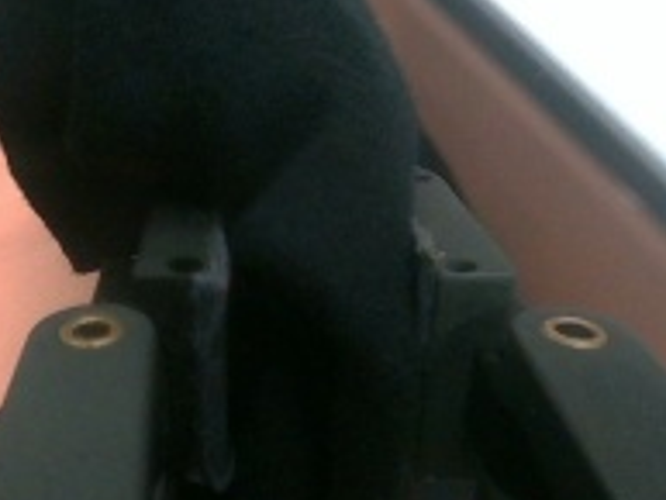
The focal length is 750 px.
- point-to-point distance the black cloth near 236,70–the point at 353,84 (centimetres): 1.5
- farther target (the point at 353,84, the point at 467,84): point at 467,84
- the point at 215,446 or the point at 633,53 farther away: point at 633,53
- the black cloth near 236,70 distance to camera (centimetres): 9.3
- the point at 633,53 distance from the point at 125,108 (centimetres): 27.5
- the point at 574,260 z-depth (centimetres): 19.9
